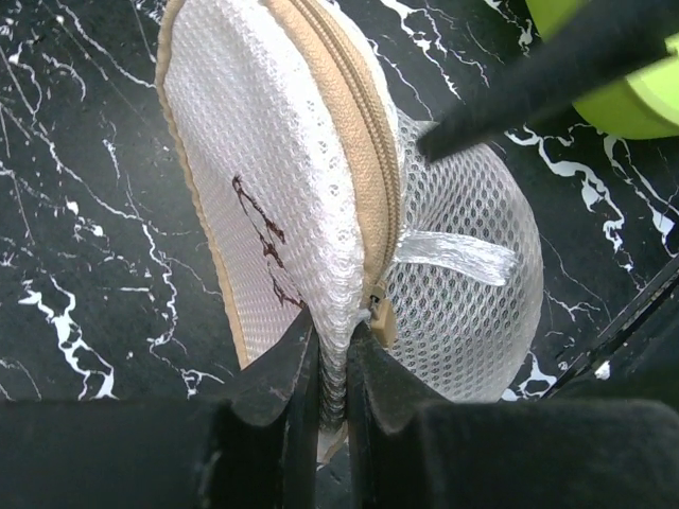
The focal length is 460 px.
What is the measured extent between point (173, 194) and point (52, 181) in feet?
0.250

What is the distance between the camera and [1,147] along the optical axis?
290mm

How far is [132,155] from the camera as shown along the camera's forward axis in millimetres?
300

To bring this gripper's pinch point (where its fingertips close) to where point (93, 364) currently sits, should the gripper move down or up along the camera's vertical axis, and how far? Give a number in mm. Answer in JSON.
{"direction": "down", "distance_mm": 49}

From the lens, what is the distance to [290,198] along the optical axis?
0.395ft

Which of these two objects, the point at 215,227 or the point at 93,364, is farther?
the point at 93,364

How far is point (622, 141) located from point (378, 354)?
340 millimetres

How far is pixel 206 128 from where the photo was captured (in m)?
0.154

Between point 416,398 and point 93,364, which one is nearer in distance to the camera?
point 416,398

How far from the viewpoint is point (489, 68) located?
0.339 meters

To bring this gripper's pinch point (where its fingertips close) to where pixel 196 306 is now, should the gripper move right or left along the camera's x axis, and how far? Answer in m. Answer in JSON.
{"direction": "left", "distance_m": 0.090}

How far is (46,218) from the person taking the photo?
28.9cm

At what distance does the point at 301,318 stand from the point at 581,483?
9.8cm

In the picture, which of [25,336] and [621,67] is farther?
[25,336]

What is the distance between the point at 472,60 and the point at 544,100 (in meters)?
0.274

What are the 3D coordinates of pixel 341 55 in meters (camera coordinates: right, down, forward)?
(0.000, -0.046, 0.106)

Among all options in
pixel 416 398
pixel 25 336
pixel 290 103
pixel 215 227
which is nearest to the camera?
pixel 416 398

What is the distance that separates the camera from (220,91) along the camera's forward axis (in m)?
0.135

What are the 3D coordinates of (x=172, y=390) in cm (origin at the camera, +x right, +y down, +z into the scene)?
(-10.6, 8.6, 28.8)

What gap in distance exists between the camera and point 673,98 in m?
0.351

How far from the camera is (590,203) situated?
0.338 meters

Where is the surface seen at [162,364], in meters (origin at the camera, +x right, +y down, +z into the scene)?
(-0.112, 0.070, 0.289)

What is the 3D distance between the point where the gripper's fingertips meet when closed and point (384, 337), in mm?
25

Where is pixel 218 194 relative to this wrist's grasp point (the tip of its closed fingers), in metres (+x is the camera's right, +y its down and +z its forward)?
(-0.042, -0.042, 0.018)

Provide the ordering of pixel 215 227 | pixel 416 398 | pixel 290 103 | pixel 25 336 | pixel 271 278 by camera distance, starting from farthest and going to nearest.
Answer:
1. pixel 25 336
2. pixel 215 227
3. pixel 271 278
4. pixel 290 103
5. pixel 416 398

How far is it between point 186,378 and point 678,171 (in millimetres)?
391

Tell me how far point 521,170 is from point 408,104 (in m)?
0.095
